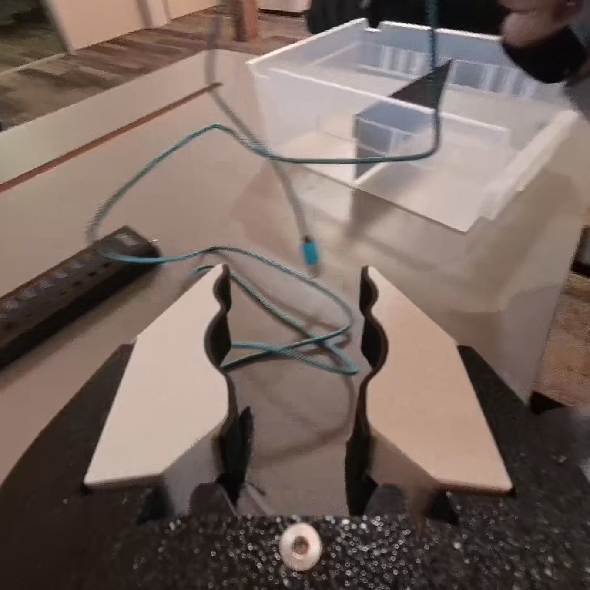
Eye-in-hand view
**Question:** Could you estimate how far pixel [413, 22] is from the camera, in centimeters?
**Answer:** 163.5 cm, roughly.

**Question:** Can you see whether pixel [55, 375] or pixel [358, 72] is farther from the camera?
**Answer:** Pixel [358, 72] is further away.

**Question:** How far back from the lens is pixel [260, 318], in centimeters?
**Answer:** 28.2 cm.

**Question:** Which of these is closer to the viewer: pixel [566, 356] or pixel [233, 244]?
**Answer:** I'd say pixel [233, 244].

**Question:** Camera-to-pixel [535, 357] range, in centimeters?
**Answer:** 24.5 cm, roughly.

